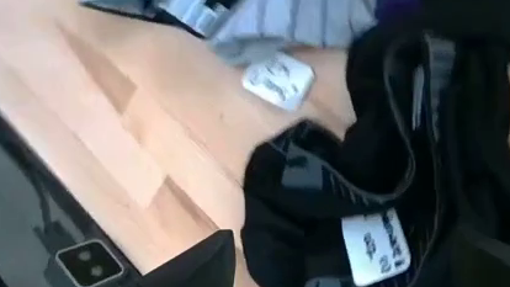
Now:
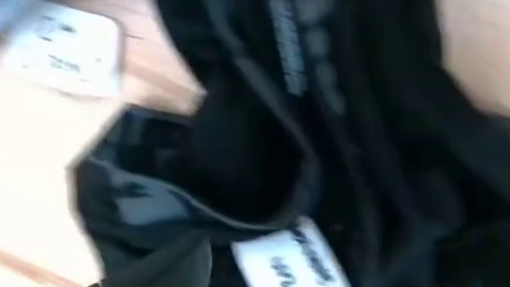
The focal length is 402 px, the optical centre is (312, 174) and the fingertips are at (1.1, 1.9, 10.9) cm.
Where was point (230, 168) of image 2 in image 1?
[362, 162]
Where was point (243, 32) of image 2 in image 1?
[394, 87]
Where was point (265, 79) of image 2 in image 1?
[400, 115]
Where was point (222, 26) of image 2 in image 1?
[386, 80]
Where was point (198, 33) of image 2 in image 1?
[369, 83]
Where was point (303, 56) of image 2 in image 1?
[425, 106]
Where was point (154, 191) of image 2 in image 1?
[312, 165]
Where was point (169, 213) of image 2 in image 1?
[313, 183]
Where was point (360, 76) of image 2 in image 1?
[456, 126]
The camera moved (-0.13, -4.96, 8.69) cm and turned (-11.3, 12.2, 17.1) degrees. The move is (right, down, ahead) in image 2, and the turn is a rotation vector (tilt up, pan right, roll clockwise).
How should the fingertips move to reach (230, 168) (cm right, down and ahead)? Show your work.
Same point in image 1: (362, 162)
Lens distortion: small
Corrected for the turn = (362, 162) rotated by (11.3, -12.2, -17.1) degrees = (259, 80)
Parallax in y = 80 - 168 = -88 px
Pixels from centre = 80 - 174 = -94 px
Depth = (focal length * move down - pixels from centre * move ahead) / parallax = (402 * (-4.96) - (-94) * 8.69) / (-88) = (-1993.92 - (-816.86)) / (-88) = -1177.06 / (-88) = 13.4 cm
Right of the camera = (x - centre x) * depth / focal length = (230 - 312) * 13.4 / 402 = -2.7 cm
Down from the camera = (y - centre y) * depth / focal length = (168 - 174) * 13.4 / 402 = -0.2 cm
Offset = (right, down, depth) - fingertips = (-2.7, -0.2, 13.4) - (1.1, 1.9, 10.9) = (-3.8, -2.1, 2.5) cm
Is that point where the fingertips would close? no
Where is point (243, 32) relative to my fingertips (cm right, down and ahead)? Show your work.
Same point in image 1: (394, 87)
Lens distortion: small
Corrected for the turn = (394, 87) rotated by (11.3, -12.2, -17.1) degrees = (268, -7)
Parallax in y = -7 - 32 = -39 px
Pixels from centre = -7 - 174 = -181 px
Depth = (focal length * move down - pixels from centre * move ahead) / parallax = (402 * (-4.96) - (-181) * 8.69) / (-39) = (-1993.92 - (-1572.89)) / (-39) = -421.03 / (-39) = 10.8 cm
Right of the camera = (x - centre x) * depth / focal length = (243 - 312) * 10.8 / 402 = -1.9 cm
Down from the camera = (y - centre y) * depth / focal length = (32 - 174) * 10.8 / 402 = -3.8 cm
Offset = (right, down, depth) - fingertips = (-1.9, -3.8, 10.8) - (1.1, 1.9, 10.9) = (-3.0, -5.7, -0.1) cm
Is that point where the fingertips would close? no
